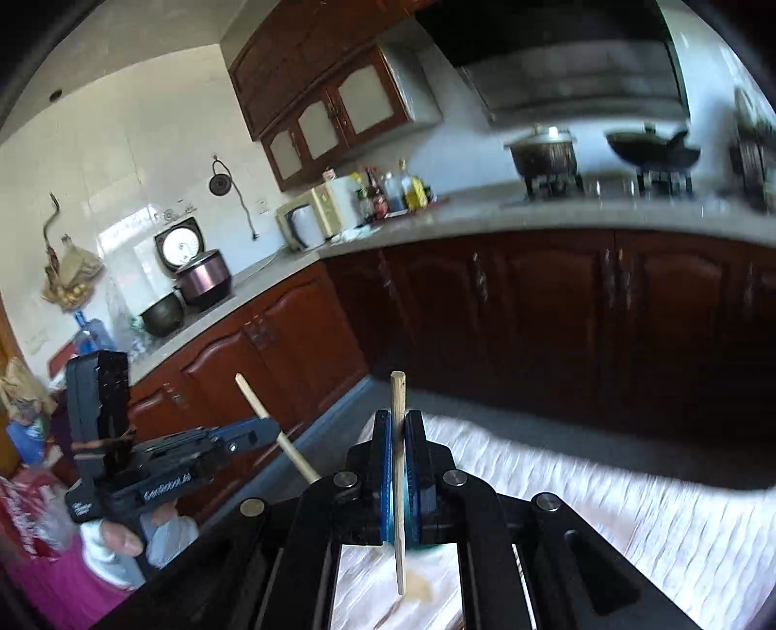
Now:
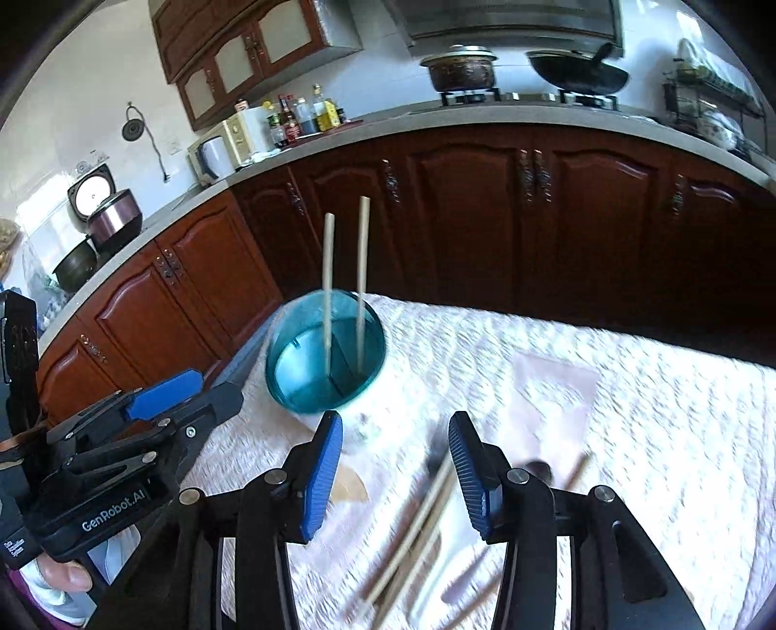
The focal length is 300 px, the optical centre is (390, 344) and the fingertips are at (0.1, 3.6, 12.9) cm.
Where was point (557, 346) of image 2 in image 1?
[610, 497]
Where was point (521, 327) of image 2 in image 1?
[585, 477]
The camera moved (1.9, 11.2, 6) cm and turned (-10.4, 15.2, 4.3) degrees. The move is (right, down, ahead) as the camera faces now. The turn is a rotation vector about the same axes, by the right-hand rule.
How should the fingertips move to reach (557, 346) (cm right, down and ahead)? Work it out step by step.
Match in image 1: (610, 497)
Lens distortion: too large to triangulate
Depth ≈ 29.0 cm
Right of the camera ≈ 18.2 cm
Down from the camera ≈ 0.2 cm
From the fingertips = (right, down, depth) − fingertips = (18.2, 0.2, 29.0) − (0.1, 3.6, 12.9) = (18.1, -3.4, 16.1) cm
Is that point where the fingertips would close? no
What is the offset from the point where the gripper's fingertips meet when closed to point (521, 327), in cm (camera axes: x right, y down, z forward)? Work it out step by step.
Match in image 1: (585, 477)
Lens distortion: too large to triangulate
Depth ≈ 31.6 cm
Right of the camera ≈ 14.8 cm
Down from the camera ≈ -1.9 cm
From the fingertips = (right, down, depth) − fingertips = (14.8, -1.9, 31.6) − (0.1, 3.6, 12.9) = (14.7, -5.5, 18.7) cm
Is that point where the fingertips would close? no
